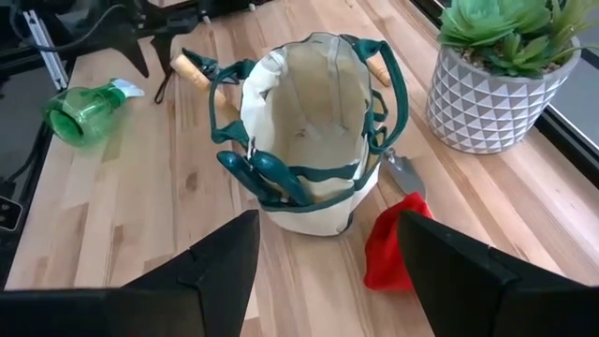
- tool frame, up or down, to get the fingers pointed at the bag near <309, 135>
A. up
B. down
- B. down
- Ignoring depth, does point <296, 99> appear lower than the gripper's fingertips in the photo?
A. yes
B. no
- B. no
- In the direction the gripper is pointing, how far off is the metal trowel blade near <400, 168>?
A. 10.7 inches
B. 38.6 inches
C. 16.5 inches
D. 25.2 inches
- A. 10.7 inches
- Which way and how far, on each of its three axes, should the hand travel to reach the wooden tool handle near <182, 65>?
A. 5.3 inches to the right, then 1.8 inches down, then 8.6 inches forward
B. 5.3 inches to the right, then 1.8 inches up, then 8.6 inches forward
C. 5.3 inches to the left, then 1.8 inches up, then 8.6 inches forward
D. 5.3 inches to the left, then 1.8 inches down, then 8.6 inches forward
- C. 5.3 inches to the left, then 1.8 inches up, then 8.6 inches forward
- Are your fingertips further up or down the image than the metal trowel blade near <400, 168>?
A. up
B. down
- B. down
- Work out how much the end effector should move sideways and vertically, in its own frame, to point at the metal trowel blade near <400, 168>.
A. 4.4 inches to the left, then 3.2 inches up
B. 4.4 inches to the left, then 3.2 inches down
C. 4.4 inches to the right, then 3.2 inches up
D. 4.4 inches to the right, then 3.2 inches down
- D. 4.4 inches to the right, then 3.2 inches down
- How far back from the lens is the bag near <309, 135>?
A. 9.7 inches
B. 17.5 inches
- B. 17.5 inches
